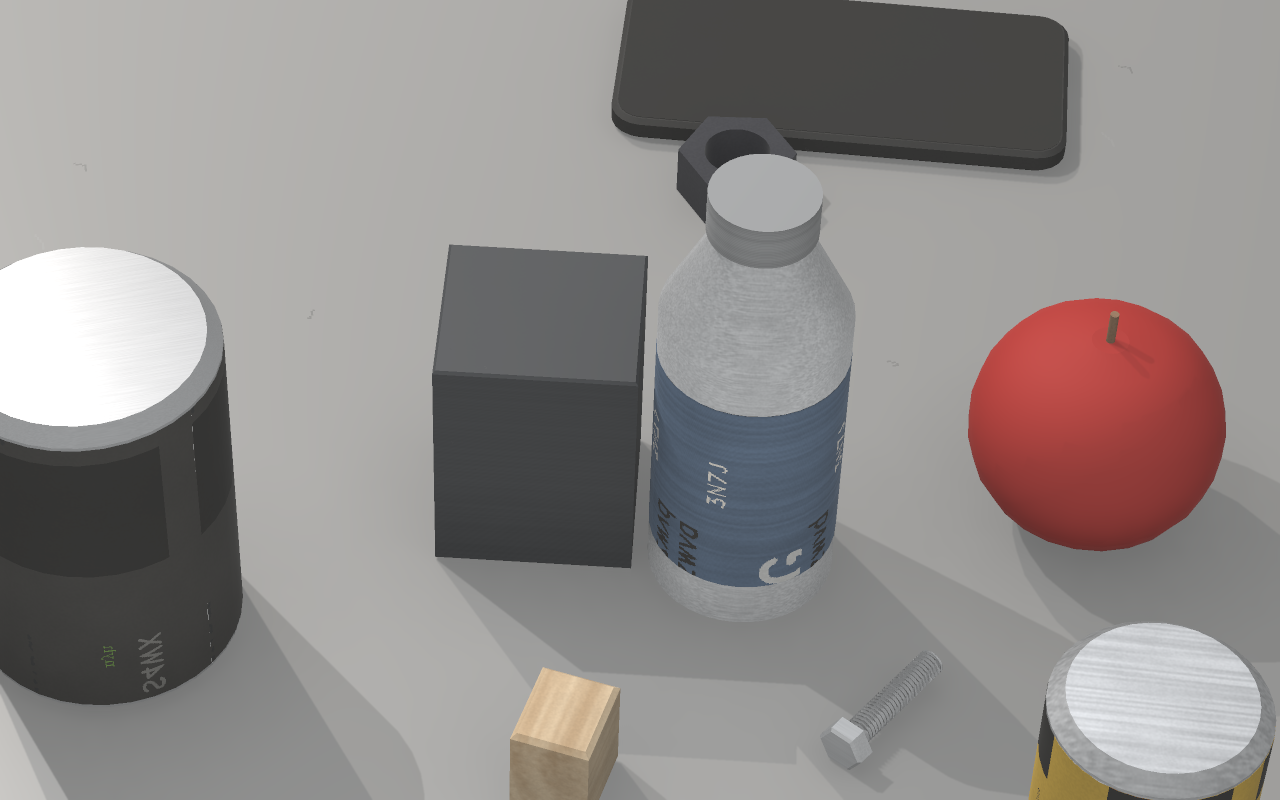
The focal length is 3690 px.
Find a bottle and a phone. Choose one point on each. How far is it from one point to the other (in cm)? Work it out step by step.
Bottle: pixel (750, 400), depth ≈ 97.2 cm
Phone: pixel (850, 77), depth ≈ 118.9 cm
Offset across the image ≈ 11.1 cm
Depth offset = 118.9 − 97.2 = 21.7 cm
Total distance = √(offset across the image² + depth offset²) = √(11.1² + 21.7²) = 24.4 cm
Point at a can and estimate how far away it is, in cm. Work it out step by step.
Pixel: (113, 479)
Edges: (121, 250), (121, 705)
Span in pixels = 705 − 250 = 455 px
True span ≈ 12.6 cm
Depth = focal length × true span ÷ span in pixels = 3690 × 12.6 ÷ 455 = 102.2 cm
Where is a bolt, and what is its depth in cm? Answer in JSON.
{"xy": [878, 712], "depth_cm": 100.3}
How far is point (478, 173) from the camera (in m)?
1.16
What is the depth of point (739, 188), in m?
0.96
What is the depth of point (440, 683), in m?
1.02
